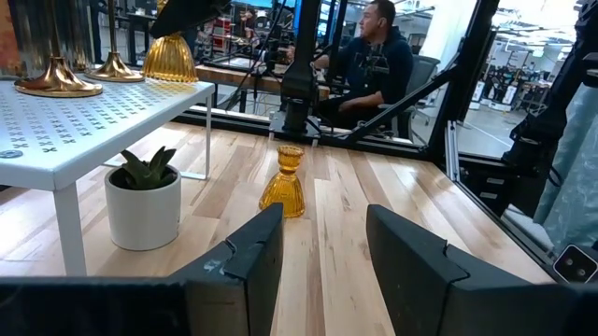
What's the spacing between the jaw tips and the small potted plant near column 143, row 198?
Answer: About 0.266 metres.
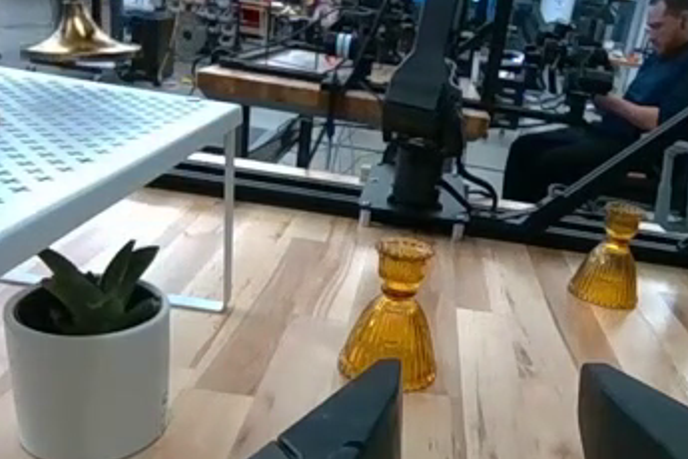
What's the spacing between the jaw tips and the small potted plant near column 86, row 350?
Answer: About 0.268 metres.
